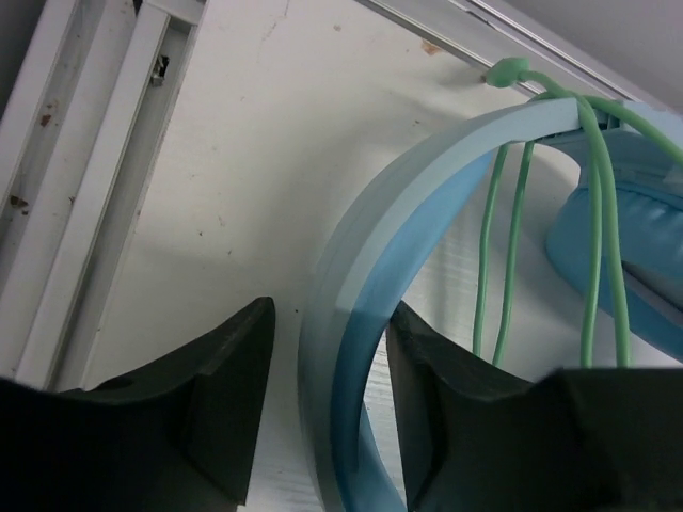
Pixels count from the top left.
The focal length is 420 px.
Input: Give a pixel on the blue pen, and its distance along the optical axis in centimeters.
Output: No blue pen in this image.
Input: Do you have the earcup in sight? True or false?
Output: True.
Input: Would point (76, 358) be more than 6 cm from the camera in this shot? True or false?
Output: True.
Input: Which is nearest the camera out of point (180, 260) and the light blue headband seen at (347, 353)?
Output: The light blue headband seen at (347, 353).
